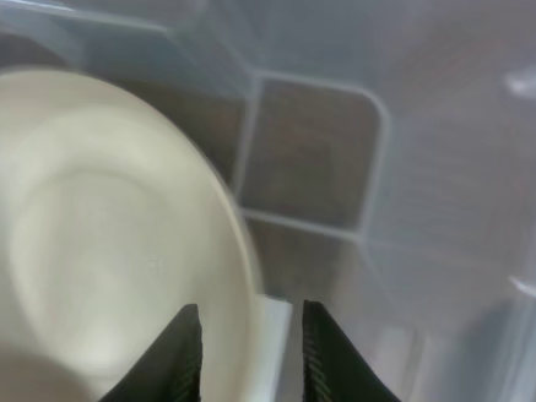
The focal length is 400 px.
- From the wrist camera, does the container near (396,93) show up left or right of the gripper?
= right
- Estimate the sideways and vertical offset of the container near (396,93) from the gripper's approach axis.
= Right 7.9 cm and up 2.7 cm.
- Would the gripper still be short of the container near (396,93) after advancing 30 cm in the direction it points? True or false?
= False.
